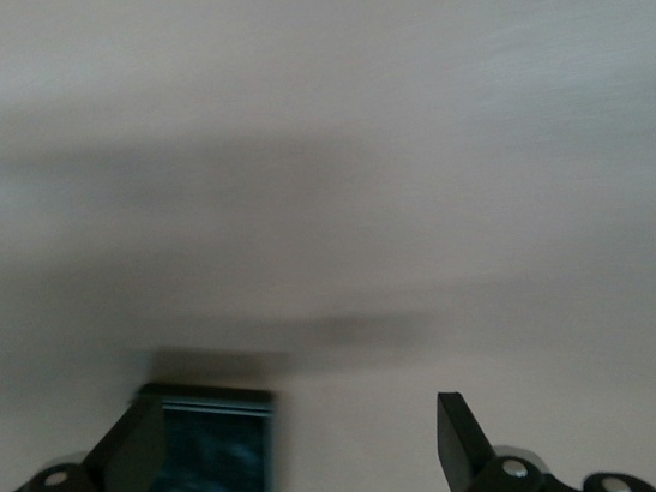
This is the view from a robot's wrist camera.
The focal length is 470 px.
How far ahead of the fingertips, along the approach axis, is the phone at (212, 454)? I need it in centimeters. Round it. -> roughly 6 centimeters
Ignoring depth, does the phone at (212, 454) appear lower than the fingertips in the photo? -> yes
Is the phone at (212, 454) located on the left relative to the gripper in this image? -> yes
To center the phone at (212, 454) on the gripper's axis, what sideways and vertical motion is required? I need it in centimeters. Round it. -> 5 centimeters to the left and 6 centimeters down
